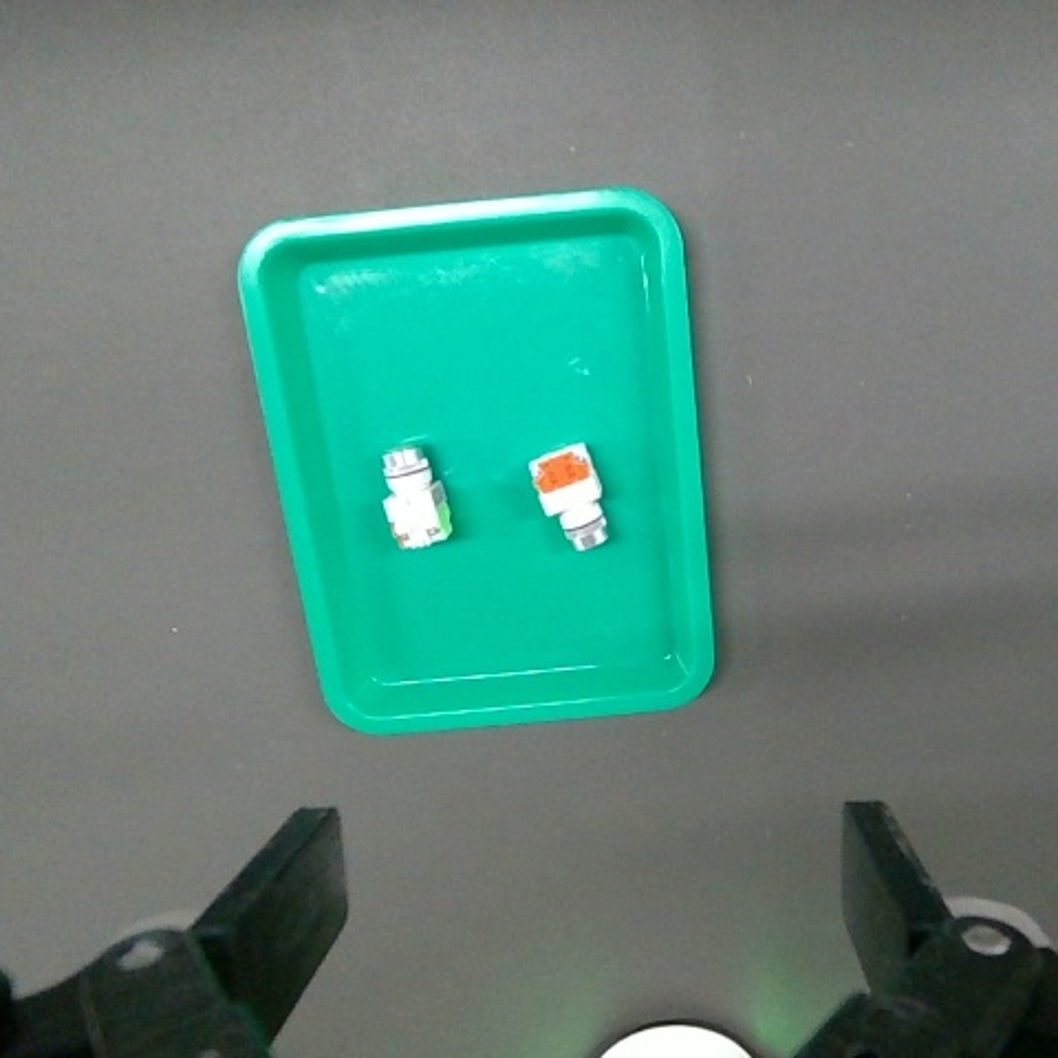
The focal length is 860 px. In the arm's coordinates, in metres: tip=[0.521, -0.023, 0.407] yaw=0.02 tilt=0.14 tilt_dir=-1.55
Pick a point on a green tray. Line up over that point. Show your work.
Green tray: pixel (503, 331)
Spot straight below the gripper: (633, 491)
Offset right in the image ≈ -0.079 m
Offset up in the image ≈ 0.105 m
Image right, in the arm's axes = (cos(yaw), sin(yaw)) = (cos(0.02), sin(0.02)) = (1.000, 0.020)
Image up, in the arm's axes = (-sin(yaw), cos(yaw)) = (-0.020, 1.000)
Move = offset right × image right + offset up × image up = -0.079 × (1.000, 0.020) + 0.105 × (-0.020, 1.000) = (-0.081, 0.103) m
New position = tip + move = (0.521, -0.023) + (-0.081, 0.103) = (0.440, 0.080) m
Length of the move = √((-0.081)² + 0.103²) = 0.131 m
Already lined up (within 0.02 m)? 0.131 ≥ 0.02, so no
